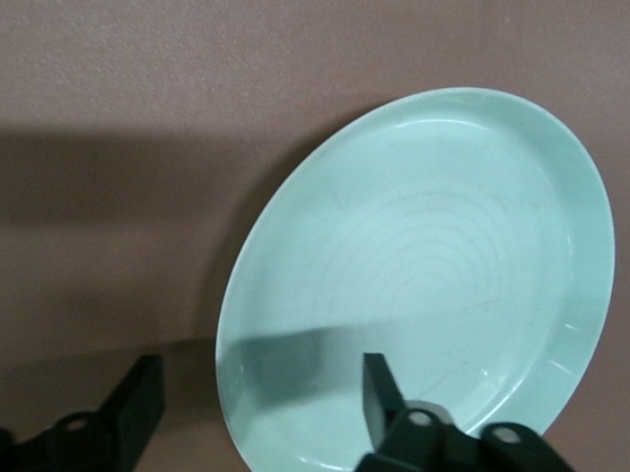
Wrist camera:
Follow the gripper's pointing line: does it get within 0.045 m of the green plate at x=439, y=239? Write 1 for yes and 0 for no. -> 0
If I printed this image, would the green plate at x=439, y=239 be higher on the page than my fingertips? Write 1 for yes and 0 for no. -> 1.
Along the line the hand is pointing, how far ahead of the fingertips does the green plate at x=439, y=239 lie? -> 2.4 cm ahead.
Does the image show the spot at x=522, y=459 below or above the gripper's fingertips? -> The spot at x=522, y=459 appears below the gripper's fingertips in the image.
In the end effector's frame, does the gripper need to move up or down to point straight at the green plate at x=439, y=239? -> Go up.
